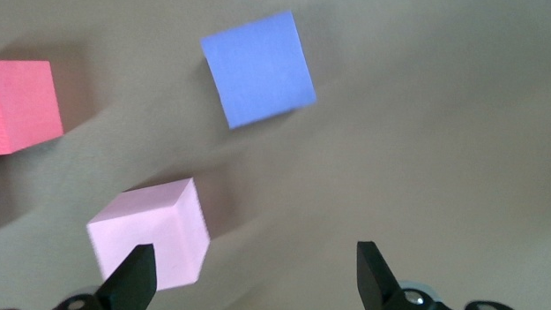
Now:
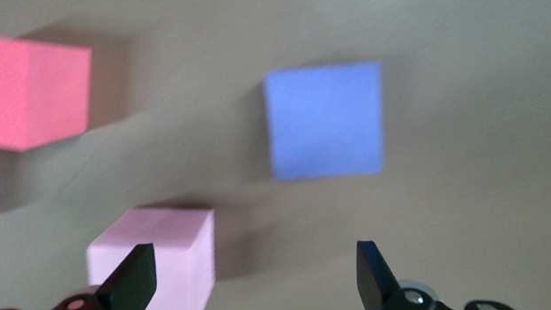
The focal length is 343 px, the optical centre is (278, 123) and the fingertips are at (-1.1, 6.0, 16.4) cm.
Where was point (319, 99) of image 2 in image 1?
[250, 51]
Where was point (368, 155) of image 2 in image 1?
[303, 88]
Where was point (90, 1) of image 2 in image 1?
[38, 16]
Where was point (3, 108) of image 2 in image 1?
out of view
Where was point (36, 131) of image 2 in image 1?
[16, 138]
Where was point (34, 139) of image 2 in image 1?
[17, 145]
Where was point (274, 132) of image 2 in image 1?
[220, 87]
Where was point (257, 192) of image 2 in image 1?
[227, 151]
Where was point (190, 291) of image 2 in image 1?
[187, 245]
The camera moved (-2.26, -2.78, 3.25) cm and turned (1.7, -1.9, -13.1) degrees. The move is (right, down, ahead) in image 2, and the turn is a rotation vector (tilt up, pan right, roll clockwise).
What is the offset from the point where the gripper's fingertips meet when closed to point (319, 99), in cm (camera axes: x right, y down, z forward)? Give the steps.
In image 1: (250, 51)
Lens distortion: small
Without the rotation = (250, 51) rotated by (-1.7, 1.9, 13.1) degrees = (277, 58)
Disparity in x = 277 - 319 = -42 px
Pixels from centre = 277 - 278 = -1 px
Depth = (focal length * move right - pixels from centre * move ahead) / disparity = (343 * (-2.26) - (-1) * 3.25) / (-42) = (-775.18 - (-3.25)) / (-42) = -771.93 / (-42) = 18.4 cm
Right of the camera = (x - centre x) * depth / focal length = (319 - 278) * 18.4 / 343 = 2.2 cm
Down from the camera = (y - centre y) * depth / focal length = (99 - 123) * 18.4 / 343 = -1.3 cm
Offset = (right, down, depth) - fingertips = (2.2, -1.3, 18.4) - (-1.1, 6.0, 16.4) = (3.3, -7.3, 2.0) cm
Between the fingers? no
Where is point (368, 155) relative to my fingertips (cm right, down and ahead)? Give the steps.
In image 1: (303, 88)
Lens distortion: small
Without the rotation = (303, 88) rotated by (-1.7, 1.9, 13.1) degrees = (320, 106)
Disparity in y = 106 - 155 = -49 px
Pixels from centre = 106 - 123 = -17 px
Depth = (focal length * move down - pixels from centre * move ahead) / disparity = (343 * (-2.78) - (-17) * 3.25) / (-49) = (-953.54 - (-55.25)) / (-49) = -898.29 / (-49) = 18.3 cm
Right of the camera = (x - centre x) * depth / focal length = (368 - 278) * 18.3 / 343 = 4.8 cm
Down from the camera = (y - centre y) * depth / focal length = (155 - 123) * 18.3 / 343 = 1.7 cm
Offset = (right, down, depth) - fingertips = (4.8, 1.7, 18.3) - (-1.1, 6.0, 16.4) = (5.9, -4.3, 1.9) cm
Between the fingers? no
